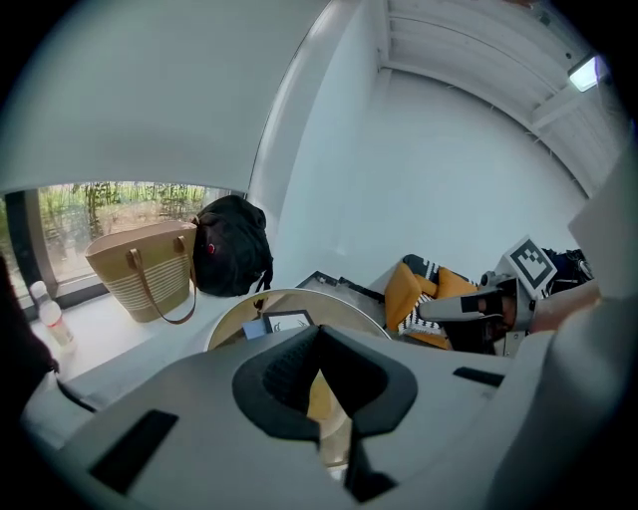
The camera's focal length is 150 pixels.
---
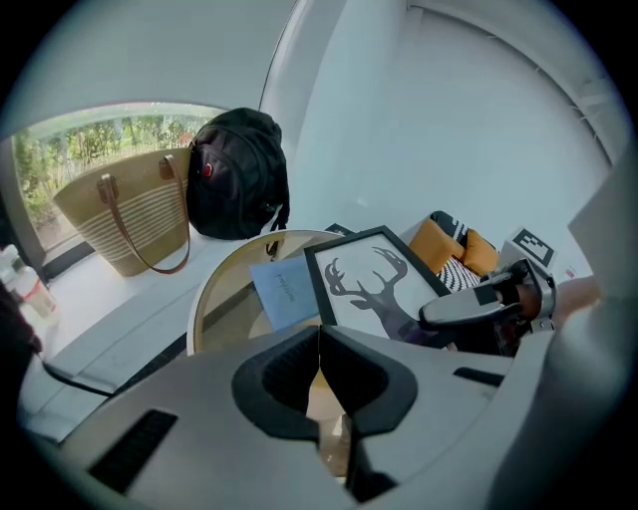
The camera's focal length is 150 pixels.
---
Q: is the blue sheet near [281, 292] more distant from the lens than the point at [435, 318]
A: Yep.
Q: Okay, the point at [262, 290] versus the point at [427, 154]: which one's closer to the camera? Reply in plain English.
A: That's the point at [262, 290].
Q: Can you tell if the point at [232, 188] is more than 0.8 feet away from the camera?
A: Yep.
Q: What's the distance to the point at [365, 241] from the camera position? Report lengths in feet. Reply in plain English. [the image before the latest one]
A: 5.4 feet from the camera.
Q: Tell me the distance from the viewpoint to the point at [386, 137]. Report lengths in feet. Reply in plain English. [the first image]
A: Its depth is about 4.3 feet.
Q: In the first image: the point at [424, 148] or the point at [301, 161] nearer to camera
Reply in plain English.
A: It looks like the point at [301, 161] is nearer.
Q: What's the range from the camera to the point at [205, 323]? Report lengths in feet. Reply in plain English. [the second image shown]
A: Looks like 0.7 feet.
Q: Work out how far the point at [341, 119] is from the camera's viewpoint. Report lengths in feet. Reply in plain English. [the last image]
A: Its depth is about 2.1 feet.
